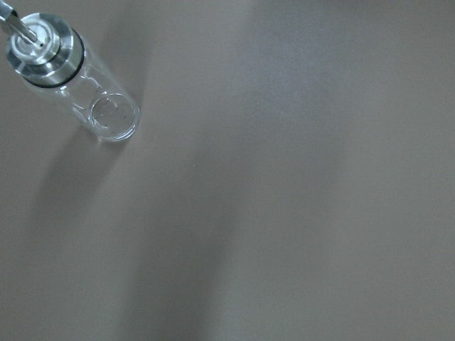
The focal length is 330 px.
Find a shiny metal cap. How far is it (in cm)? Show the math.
Position in the image: (50, 60)
Endpoints: (27, 80), (65, 21)
Size in pixels = sqrt((65 - 27)^2 + (80 - 21)^2) = 70 px
Physical size ≈ 5.1 cm
Depth = focal length * physical size / size in pixels = 330 * 5.1 / 70 = 24.0 cm
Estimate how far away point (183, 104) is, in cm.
40.2
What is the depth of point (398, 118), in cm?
40.4
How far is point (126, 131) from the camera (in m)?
0.38
